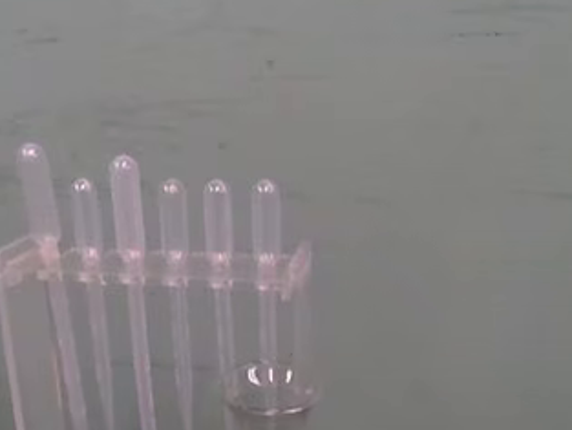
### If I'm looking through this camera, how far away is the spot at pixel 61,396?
The spot at pixel 61,396 has a depth from the camera of 42.8cm.

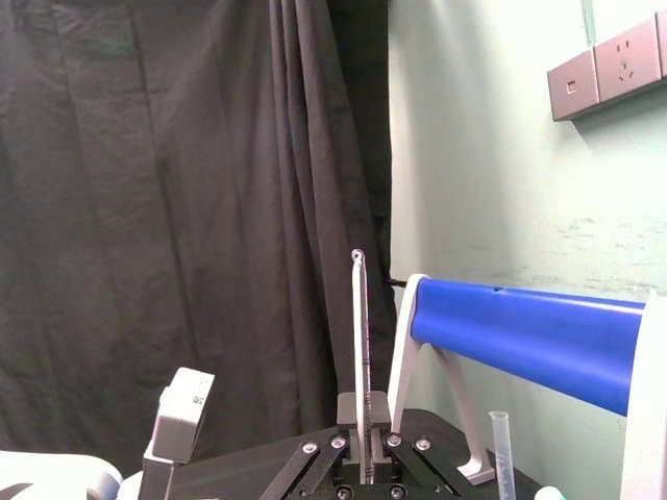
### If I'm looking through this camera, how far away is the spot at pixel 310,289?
The spot at pixel 310,289 has a depth from the camera of 100.7cm.

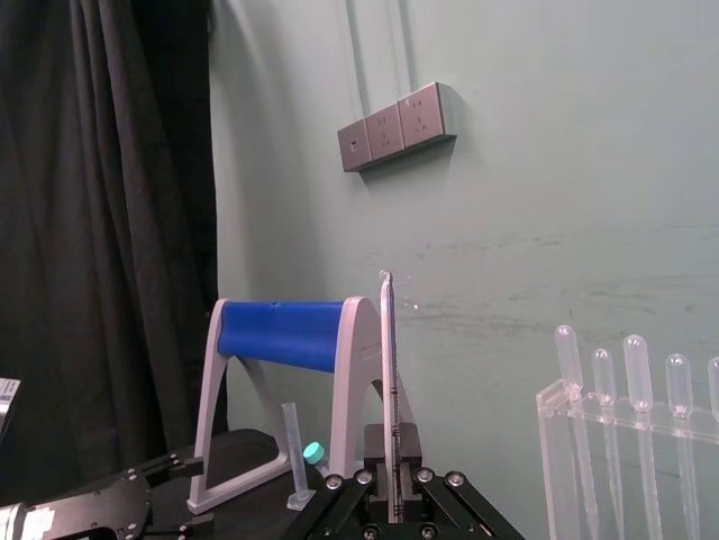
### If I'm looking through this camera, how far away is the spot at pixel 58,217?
The spot at pixel 58,217 has a depth from the camera of 108.4cm.

